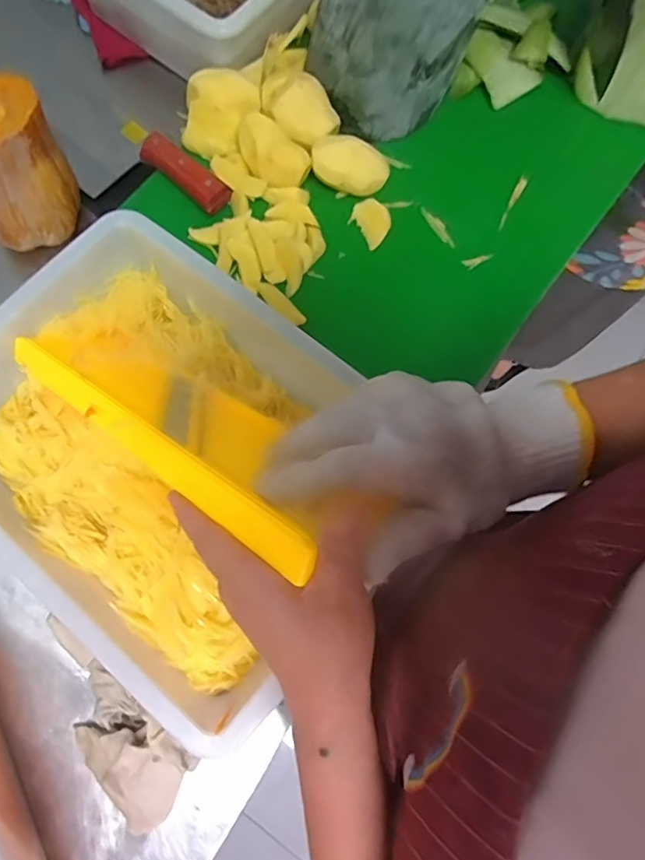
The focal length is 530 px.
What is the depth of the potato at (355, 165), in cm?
55.4
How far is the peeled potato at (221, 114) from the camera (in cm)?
57.9
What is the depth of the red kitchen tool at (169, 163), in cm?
57.6
